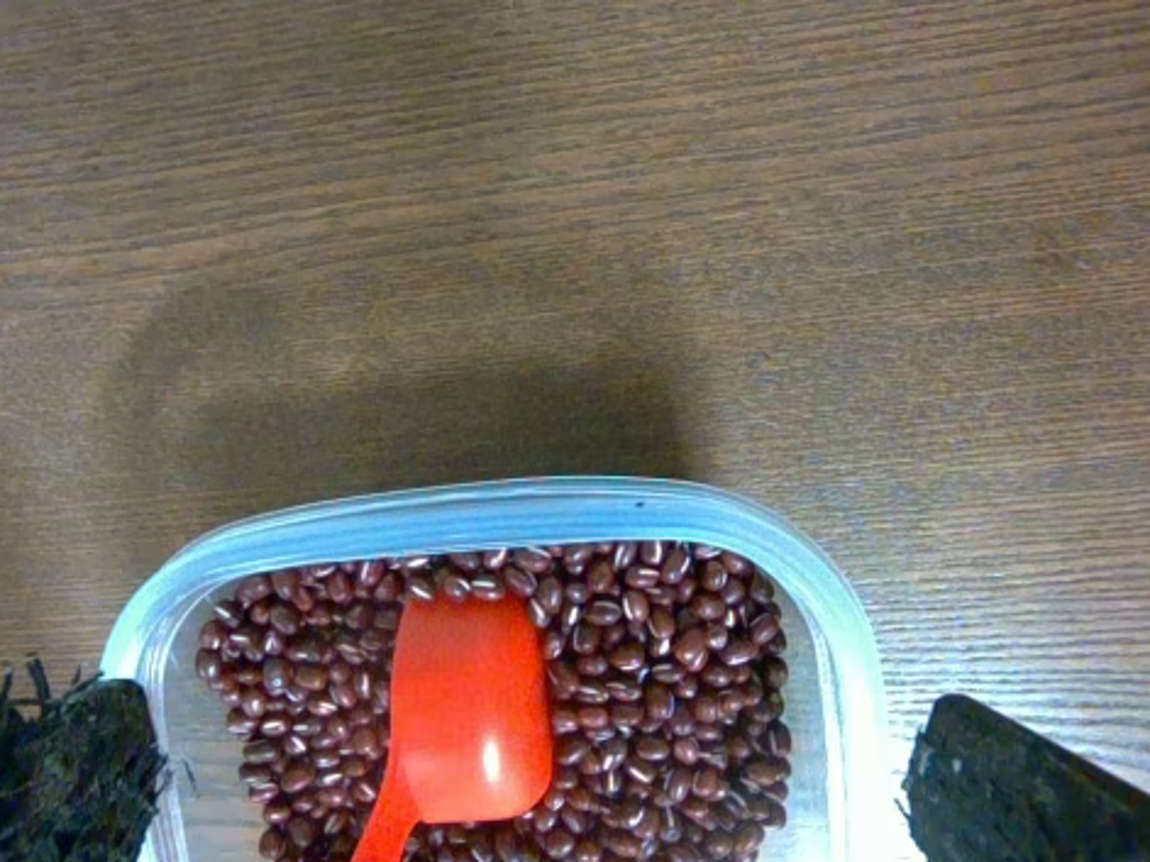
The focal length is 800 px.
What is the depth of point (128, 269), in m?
0.23
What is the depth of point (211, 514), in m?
0.24
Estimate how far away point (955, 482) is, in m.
0.22
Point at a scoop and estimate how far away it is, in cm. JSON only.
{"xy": [467, 772], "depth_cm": 16.9}
